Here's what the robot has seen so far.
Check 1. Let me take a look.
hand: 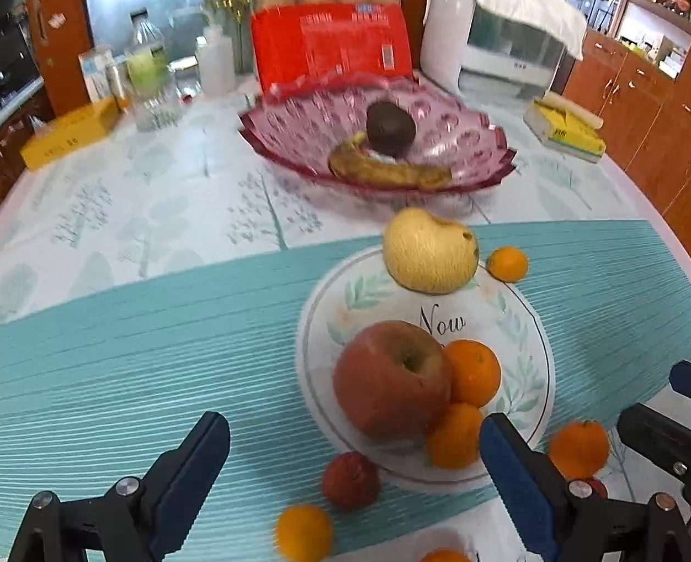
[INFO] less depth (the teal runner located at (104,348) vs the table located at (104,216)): the teal runner
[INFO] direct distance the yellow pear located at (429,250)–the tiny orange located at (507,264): 9 cm
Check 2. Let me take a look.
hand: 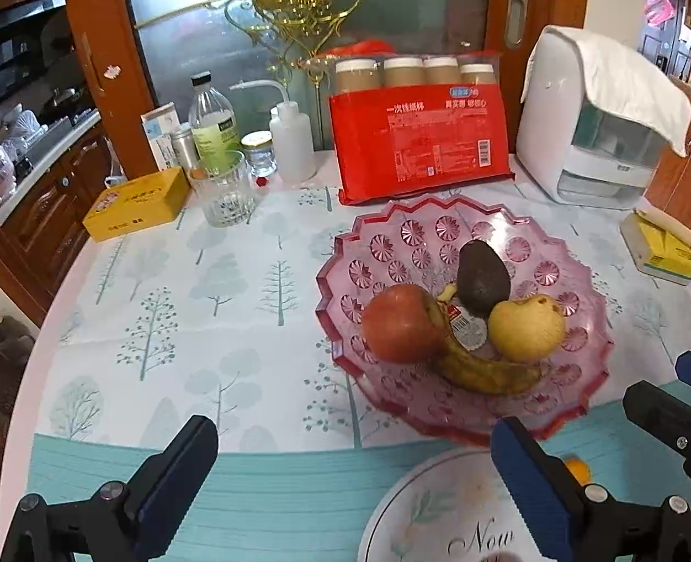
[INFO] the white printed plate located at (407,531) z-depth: 21 cm
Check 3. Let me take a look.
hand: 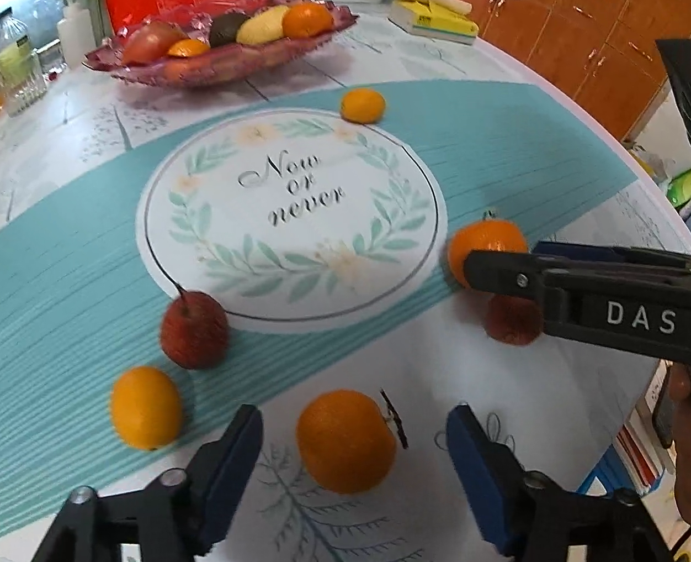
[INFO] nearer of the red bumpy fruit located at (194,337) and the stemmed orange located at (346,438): the stemmed orange
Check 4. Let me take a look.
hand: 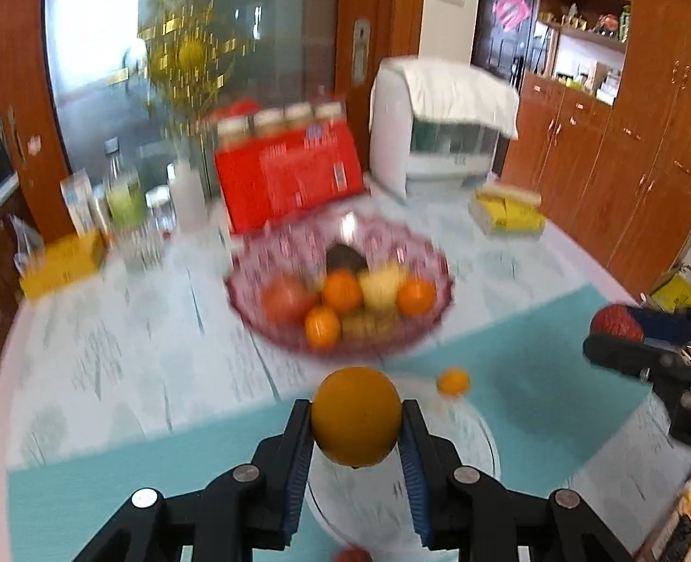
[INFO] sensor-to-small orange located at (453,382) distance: 34 cm
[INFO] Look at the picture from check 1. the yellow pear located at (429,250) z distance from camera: 22 cm
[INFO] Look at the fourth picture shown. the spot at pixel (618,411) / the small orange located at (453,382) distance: 26 cm
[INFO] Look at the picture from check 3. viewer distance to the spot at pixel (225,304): 16 cm
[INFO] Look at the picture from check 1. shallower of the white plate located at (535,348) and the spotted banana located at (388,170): the white plate
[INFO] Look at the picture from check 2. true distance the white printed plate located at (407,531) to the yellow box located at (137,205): 56 cm
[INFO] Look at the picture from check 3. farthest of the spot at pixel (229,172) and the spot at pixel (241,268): the spot at pixel (229,172)
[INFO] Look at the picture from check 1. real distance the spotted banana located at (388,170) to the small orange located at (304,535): 28 cm
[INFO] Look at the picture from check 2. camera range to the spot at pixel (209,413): 28 cm
